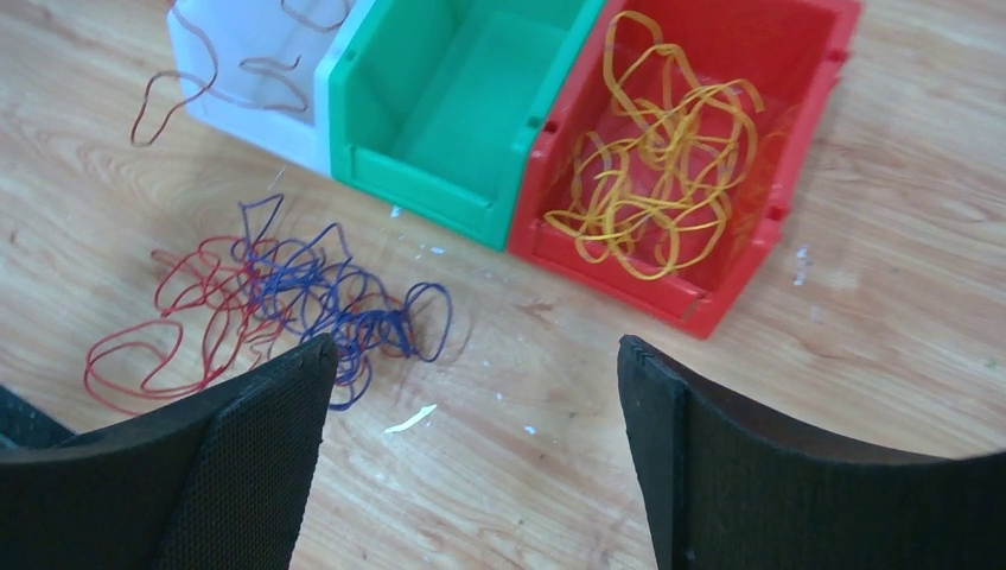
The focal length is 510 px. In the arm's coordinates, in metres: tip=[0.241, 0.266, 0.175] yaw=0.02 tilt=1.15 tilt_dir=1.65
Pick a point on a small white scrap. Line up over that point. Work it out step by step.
Small white scrap: at (424, 412)
Going straight down, the gripper lands at: (524, 389)
Offset right in the image: about -0.060 m
Offset up in the image: about -0.014 m
Image right, in the arm's axes = (cos(yaw), sin(yaw)) = (cos(0.02), sin(0.02)) = (1.000, 0.020)
Image up, in the arm's axes = (-sin(yaw), cos(yaw)) = (-0.020, 1.000)
Move = offset right * image right + offset up * image up = -0.060 * (1.000, 0.020) + (-0.014) * (-0.020, 1.000) = (-0.060, -0.015) m
Goal = tip + move = (0.241, 0.266) + (-0.060, -0.015) = (0.181, 0.251) m
Distance to move = sqrt((-0.060)^2 + (-0.015)^2) = 0.062 m
Lined up already (within 0.02 m)? 0.062 >= 0.02, so no
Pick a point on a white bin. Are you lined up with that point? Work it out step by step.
White bin: at (256, 32)
Going straight down, the gripper lands at: (524, 389)
Offset right in the image: about -0.182 m
Offset up in the image: about 0.244 m
Image right, in the arm's axes = (cos(yaw), sin(yaw)) = (cos(0.02), sin(0.02)) = (1.000, 0.020)
Image up, in the arm's axes = (-sin(yaw), cos(yaw)) = (-0.020, 1.000)
Move = offset right * image right + offset up * image up = -0.182 * (1.000, 0.020) + 0.244 * (-0.020, 1.000) = (-0.187, 0.240) m
Goal = tip + move = (0.241, 0.266) + (-0.187, 0.240) = (0.054, 0.506) m
Distance to move = sqrt((-0.187)^2 + 0.240^2) = 0.304 m
Lined up (within 0.02 m)? 0.304 >= 0.02, so no
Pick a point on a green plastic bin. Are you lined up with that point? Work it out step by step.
Green plastic bin: at (452, 68)
Going straight down, the gripper lands at: (524, 389)
Offset right in the image: about -0.048 m
Offset up in the image: about 0.221 m
Image right, in the arm's axes = (cos(yaw), sin(yaw)) = (cos(0.02), sin(0.02)) = (1.000, 0.020)
Image up, in the arm's axes = (-sin(yaw), cos(yaw)) = (-0.020, 1.000)
Move = offset right * image right + offset up * image up = -0.048 * (1.000, 0.020) + 0.221 * (-0.020, 1.000) = (-0.052, 0.220) m
Goal = tip + move = (0.241, 0.266) + (-0.052, 0.220) = (0.189, 0.486) m
Distance to move = sqrt((-0.052)^2 + 0.220^2) = 0.226 m
Lined up (within 0.02 m)? 0.226 >= 0.02, so no
